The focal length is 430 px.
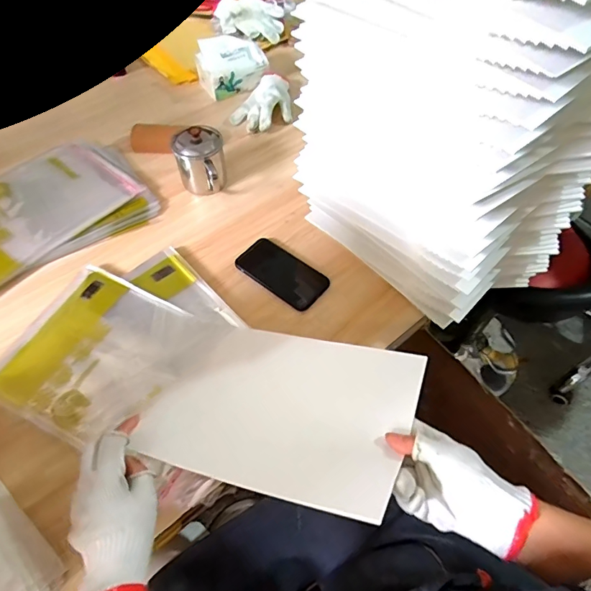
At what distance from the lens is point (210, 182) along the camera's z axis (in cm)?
75.3

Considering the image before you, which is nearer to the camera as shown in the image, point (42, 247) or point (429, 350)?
point (42, 247)

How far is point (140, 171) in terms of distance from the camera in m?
0.808

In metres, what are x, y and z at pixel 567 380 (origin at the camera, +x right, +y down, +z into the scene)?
(0.883, 0.276, 1.387)

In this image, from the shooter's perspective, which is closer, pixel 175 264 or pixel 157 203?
pixel 175 264

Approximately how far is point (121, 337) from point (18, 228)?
11.77 inches

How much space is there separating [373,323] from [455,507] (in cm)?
29.7

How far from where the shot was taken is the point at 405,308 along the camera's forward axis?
2.133 feet

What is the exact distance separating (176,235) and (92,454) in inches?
16.19

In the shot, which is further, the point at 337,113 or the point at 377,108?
the point at 337,113

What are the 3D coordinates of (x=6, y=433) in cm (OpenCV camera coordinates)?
(-38.2, 18.3, 56.6)

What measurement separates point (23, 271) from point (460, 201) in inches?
25.64

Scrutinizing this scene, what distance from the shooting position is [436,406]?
0.971 meters

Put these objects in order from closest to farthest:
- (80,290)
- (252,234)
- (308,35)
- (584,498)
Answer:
1. (308,35)
2. (80,290)
3. (252,234)
4. (584,498)

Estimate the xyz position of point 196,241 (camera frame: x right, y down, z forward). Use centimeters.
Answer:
(-16.8, -9.1, 72.5)

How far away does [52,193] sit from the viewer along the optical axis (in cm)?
77.3

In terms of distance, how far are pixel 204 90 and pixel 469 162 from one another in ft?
2.391

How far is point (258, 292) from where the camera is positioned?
0.678 meters

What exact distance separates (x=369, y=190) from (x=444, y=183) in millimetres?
110

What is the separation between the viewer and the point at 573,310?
93.0 cm

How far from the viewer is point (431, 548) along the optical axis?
492 mm

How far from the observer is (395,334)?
634 mm

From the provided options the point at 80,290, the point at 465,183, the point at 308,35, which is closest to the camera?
the point at 465,183
